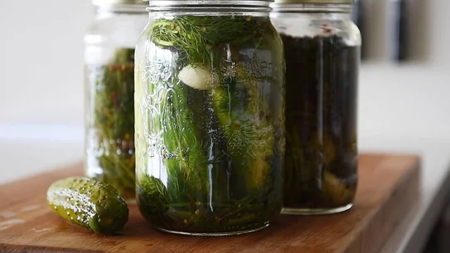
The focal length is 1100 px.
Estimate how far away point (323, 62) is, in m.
0.833
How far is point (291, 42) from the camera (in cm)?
83.3
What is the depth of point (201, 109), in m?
0.745
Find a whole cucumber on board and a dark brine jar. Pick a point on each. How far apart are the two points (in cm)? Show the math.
Whole cucumber on board: pixel (89, 204), depth ≈ 76.7 cm
Dark brine jar: pixel (318, 95), depth ≈ 83.5 cm
Difference across the image ≈ 18.1 cm
Depth difference = 83.5 - 76.7 = 6.8 cm
Distance = √(difference across the image² + depth difference²) = √(18.1² + 6.8²) = 19.3 cm
